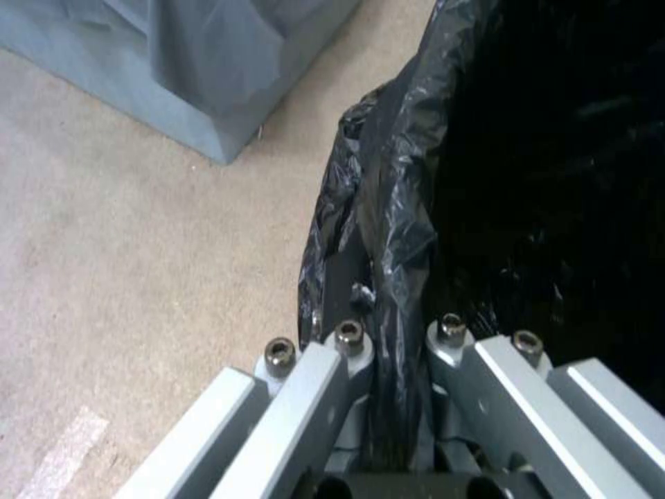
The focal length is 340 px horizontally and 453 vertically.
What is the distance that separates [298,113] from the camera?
2.164 ft

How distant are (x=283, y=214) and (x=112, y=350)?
11.22 inches

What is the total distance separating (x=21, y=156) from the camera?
694mm

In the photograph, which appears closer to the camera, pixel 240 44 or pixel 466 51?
pixel 466 51

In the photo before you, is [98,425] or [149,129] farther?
[149,129]

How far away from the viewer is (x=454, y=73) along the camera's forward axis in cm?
10.6

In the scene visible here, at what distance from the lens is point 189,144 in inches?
24.82

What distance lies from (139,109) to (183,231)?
243 mm

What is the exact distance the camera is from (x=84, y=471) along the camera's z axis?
0.404 meters

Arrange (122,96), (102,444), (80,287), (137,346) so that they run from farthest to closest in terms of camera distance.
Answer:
(122,96) → (80,287) → (137,346) → (102,444)

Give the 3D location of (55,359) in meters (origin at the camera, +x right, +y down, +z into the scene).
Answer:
(-0.391, 0.112, 0.477)

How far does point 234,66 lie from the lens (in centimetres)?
45.5

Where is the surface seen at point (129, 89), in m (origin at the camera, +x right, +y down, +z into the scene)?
(-0.378, -0.231, 0.628)

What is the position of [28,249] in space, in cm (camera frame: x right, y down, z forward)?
(-52.0, -0.6, 57.6)

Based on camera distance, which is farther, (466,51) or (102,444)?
(102,444)

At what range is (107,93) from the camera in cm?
69.8

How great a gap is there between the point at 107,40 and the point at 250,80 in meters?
0.289

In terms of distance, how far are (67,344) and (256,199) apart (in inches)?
12.44

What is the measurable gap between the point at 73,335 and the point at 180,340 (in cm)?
17.0

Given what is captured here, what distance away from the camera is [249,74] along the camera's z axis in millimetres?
462

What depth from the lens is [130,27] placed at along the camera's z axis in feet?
1.595

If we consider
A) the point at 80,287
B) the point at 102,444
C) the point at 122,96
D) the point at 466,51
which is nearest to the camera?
the point at 466,51

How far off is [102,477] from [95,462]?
0.064ft
